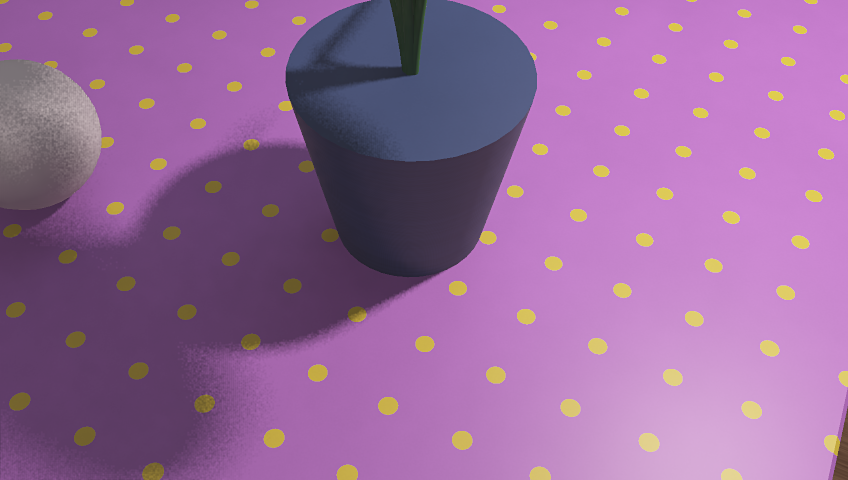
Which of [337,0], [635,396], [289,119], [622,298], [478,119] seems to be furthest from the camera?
[337,0]

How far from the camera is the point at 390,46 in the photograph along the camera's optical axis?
0.35 metres

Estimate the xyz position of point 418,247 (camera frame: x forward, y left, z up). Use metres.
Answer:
(0.361, 0.002, -0.003)

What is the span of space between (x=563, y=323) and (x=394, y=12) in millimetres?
148

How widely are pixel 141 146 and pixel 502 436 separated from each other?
0.759 ft

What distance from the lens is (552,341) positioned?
0.36m

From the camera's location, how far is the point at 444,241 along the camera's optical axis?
1.188ft

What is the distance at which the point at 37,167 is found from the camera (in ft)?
1.20

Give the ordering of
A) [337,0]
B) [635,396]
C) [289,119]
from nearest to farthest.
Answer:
[635,396]
[289,119]
[337,0]

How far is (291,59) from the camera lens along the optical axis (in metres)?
0.34

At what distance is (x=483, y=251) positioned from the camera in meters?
0.39

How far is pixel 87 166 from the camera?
15.19 inches

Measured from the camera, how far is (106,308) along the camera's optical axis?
14.57 inches

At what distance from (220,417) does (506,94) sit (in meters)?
0.17

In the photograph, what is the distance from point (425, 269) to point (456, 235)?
2.6cm

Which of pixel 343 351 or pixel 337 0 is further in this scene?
pixel 337 0

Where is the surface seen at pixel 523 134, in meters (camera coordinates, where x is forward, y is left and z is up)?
(0.443, -0.051, 0.054)

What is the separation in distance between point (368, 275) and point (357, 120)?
0.09 meters

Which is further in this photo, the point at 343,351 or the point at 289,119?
the point at 289,119

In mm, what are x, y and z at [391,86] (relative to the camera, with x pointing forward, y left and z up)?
(331, 12, 59)

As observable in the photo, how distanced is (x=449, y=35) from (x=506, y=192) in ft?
0.31

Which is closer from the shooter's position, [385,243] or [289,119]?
[385,243]

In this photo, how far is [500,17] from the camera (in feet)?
1.66
